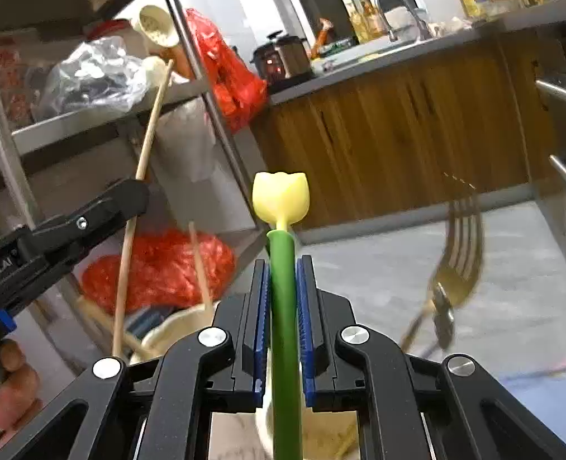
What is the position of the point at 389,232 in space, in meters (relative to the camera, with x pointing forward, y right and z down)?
(1.595, 0.506, 0.018)

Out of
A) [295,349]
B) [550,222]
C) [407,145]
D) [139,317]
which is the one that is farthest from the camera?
[407,145]

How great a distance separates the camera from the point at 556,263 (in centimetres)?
88.0

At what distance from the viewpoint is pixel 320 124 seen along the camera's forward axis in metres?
1.462

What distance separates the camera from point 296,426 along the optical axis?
3.89 inches

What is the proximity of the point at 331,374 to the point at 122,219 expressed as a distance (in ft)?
0.409

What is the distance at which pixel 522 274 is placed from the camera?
0.944 m

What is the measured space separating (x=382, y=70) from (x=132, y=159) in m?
1.007

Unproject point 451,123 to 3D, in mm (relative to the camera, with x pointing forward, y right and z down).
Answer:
(1230, 689, -417)

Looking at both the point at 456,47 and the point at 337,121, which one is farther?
the point at 337,121

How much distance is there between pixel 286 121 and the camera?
1.518 metres

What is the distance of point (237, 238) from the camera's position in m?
0.924

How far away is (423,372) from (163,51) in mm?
1330

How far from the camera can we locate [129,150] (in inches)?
38.96

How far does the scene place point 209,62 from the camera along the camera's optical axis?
1.230 metres

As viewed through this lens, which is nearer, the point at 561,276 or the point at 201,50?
the point at 561,276

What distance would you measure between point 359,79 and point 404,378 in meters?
1.417

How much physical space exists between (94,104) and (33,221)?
9.24 inches

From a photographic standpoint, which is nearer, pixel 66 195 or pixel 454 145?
pixel 66 195

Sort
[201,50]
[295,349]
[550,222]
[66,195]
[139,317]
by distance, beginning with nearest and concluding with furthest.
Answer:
[295,349] < [139,317] < [66,195] < [550,222] < [201,50]

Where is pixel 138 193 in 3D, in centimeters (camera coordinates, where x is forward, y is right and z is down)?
(16.1, -7.2, -1.7)

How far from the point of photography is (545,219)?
1.078 metres

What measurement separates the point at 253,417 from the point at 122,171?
0.959 meters
